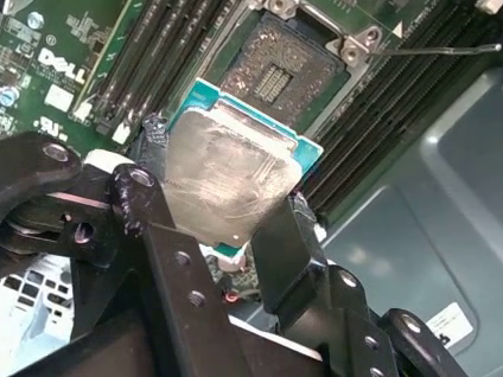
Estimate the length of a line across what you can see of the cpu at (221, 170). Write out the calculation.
Physical size ≈ 4.0 cm
Edge pixels: (167, 139), (276, 202)
Size in pixels = √((276 - 167)² + (202 - 139)²) = 126 px
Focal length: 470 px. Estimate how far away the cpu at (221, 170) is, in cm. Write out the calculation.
Depth = focal length · physical size / size in pixels = 470 · 4.0 / 126 = 14.9 cm
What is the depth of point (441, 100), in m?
0.255
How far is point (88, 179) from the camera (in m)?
0.112
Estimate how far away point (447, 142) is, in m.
0.253
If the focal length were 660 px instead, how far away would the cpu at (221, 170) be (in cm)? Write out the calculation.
Depth = focal length · physical size / size in pixels = 660 · 4.0 / 126 = 21.0 cm
